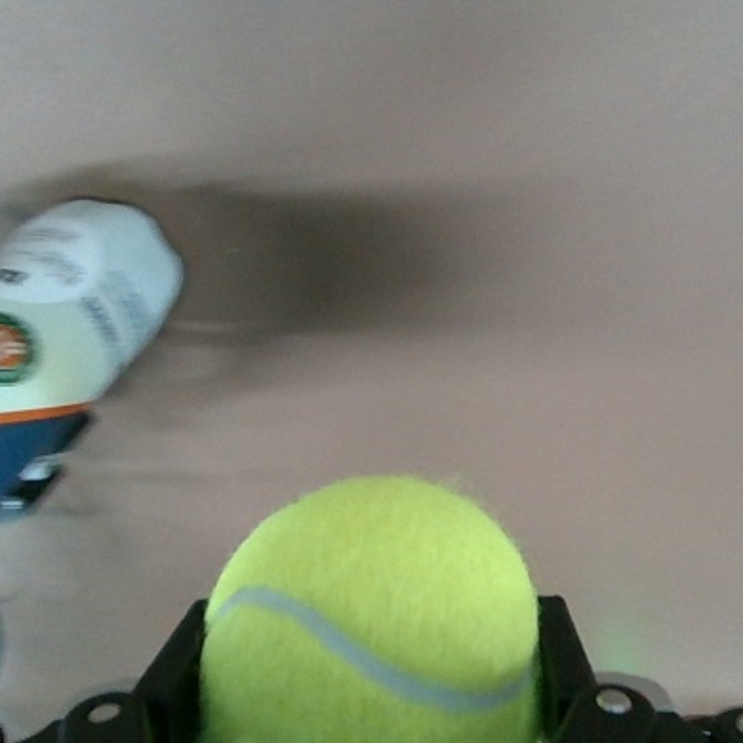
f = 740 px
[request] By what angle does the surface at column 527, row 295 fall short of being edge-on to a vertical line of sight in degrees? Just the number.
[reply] 90
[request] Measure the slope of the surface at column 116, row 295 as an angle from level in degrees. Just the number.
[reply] 89
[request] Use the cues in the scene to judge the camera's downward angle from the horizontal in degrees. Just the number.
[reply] 49
